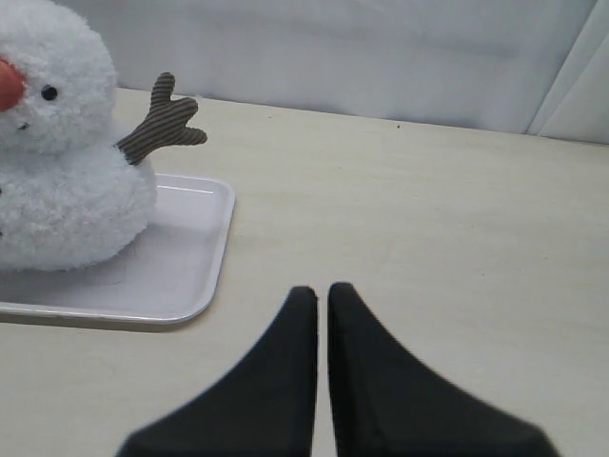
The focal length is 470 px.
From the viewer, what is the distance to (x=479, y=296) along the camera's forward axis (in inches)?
16.36

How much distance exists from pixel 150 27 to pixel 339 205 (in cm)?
36.4

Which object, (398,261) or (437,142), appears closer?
(398,261)

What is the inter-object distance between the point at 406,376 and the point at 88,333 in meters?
0.313

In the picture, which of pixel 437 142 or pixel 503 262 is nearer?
pixel 503 262

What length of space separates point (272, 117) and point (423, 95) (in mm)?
226

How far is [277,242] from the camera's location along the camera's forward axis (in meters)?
0.439

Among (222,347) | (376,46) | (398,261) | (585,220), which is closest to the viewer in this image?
(222,347)

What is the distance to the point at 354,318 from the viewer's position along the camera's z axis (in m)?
0.095

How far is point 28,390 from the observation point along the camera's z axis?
291 mm

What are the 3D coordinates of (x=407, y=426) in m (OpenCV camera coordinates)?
(0.012, 0.026, 0.057)

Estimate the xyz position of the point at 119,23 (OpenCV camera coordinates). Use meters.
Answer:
(-0.244, -0.247, 0.628)

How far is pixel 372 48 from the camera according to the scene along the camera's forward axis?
25.60 inches

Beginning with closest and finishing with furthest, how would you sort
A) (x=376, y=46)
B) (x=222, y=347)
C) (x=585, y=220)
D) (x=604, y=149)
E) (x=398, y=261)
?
1. (x=222, y=347)
2. (x=398, y=261)
3. (x=585, y=220)
4. (x=376, y=46)
5. (x=604, y=149)

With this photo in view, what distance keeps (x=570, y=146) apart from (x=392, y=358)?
29.88 inches

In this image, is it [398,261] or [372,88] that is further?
[372,88]

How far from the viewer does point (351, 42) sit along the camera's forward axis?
646 mm

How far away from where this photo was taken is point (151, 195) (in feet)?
1.215

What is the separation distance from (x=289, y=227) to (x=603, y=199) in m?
0.412

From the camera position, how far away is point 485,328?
385 mm

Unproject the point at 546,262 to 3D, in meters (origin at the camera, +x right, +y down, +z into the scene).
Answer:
(0.241, 0.052, 0.469)

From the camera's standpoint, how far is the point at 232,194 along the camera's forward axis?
479 mm

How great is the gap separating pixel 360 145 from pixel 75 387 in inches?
17.53
